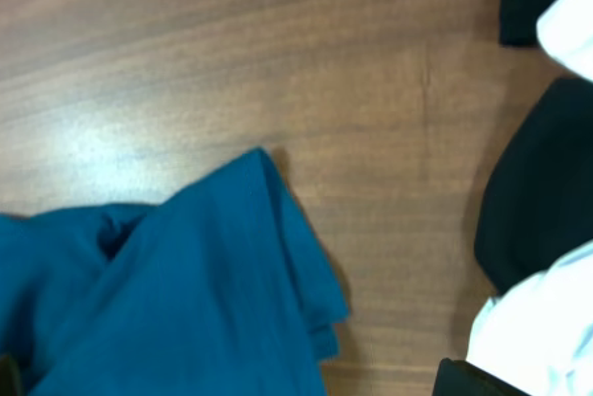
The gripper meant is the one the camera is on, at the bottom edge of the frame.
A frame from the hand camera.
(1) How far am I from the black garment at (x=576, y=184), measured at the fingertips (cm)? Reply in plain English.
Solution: I estimate 23.3 cm.
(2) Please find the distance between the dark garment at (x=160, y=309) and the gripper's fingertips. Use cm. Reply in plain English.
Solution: Around 24.6 cm to the dark garment at (x=160, y=309).
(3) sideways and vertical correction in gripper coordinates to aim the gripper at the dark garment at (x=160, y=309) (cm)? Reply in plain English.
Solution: Go 6.1 cm to the left and 12.8 cm down.
